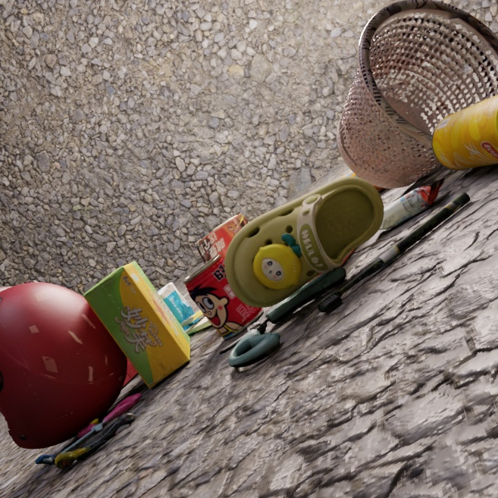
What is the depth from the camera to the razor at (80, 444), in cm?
80.3
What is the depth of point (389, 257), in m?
0.663
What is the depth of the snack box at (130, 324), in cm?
101.6
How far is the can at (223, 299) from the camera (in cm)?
89.6
